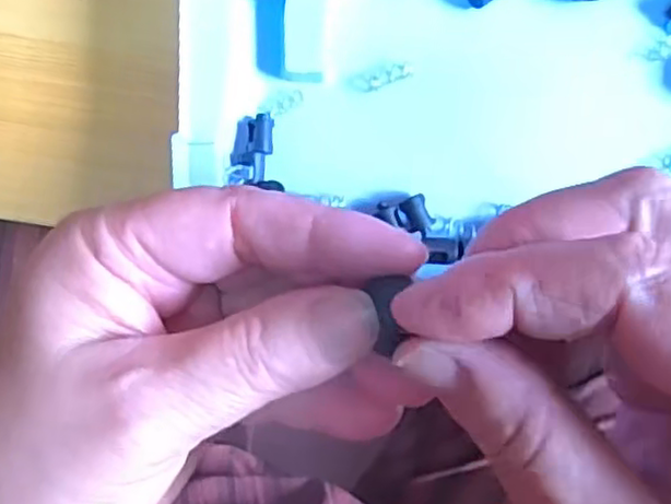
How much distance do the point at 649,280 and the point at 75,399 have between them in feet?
0.373

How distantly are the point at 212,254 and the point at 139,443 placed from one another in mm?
44

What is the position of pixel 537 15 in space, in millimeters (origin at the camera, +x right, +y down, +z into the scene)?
(77, -91, 284)

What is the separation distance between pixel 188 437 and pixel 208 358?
1.7cm

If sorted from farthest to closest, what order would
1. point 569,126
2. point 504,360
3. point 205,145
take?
point 569,126 > point 205,145 > point 504,360

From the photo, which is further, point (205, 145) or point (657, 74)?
point (657, 74)

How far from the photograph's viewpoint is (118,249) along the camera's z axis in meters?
0.173

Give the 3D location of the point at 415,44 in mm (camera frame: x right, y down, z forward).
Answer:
(30, -79, 279)

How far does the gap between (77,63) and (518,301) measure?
0.667 feet

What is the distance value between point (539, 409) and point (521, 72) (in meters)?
0.171

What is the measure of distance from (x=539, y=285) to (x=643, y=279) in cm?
1.7

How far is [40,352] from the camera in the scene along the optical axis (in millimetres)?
161

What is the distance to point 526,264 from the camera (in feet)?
0.463

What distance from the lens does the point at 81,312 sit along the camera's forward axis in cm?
16.7

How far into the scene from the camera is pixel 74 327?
16.5cm

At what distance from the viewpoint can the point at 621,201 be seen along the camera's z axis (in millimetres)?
155

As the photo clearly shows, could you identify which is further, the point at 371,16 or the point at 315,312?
the point at 371,16

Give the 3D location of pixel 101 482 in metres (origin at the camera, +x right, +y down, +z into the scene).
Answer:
(-0.048, 0.047, 0.154)

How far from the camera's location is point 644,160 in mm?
284

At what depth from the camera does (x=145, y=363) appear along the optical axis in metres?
0.159

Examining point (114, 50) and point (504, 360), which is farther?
point (114, 50)

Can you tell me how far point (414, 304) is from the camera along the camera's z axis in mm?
149

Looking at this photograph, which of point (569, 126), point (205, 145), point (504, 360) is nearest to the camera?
point (504, 360)
